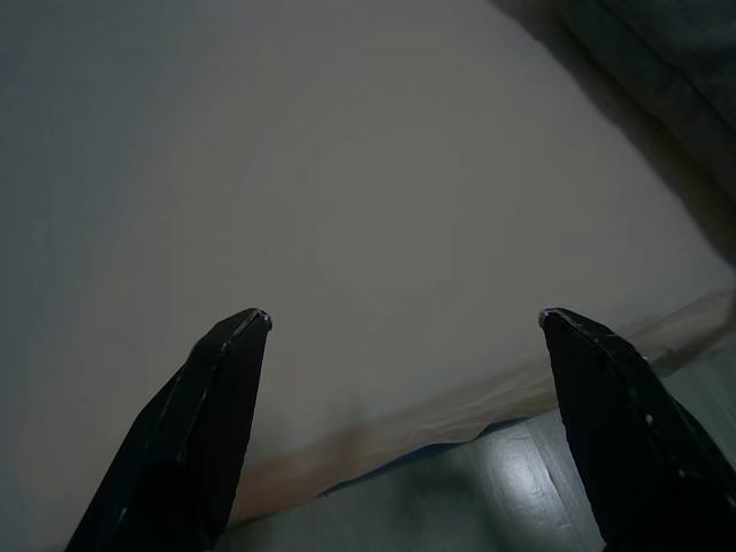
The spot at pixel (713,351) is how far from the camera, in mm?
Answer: 342 mm or so.
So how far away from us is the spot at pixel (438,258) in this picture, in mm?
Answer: 359 mm, roughly.
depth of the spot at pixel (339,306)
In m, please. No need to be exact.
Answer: It's 0.35 m away.
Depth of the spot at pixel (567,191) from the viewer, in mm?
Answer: It's about 379 mm away.
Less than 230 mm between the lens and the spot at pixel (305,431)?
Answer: no
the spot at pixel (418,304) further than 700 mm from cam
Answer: no
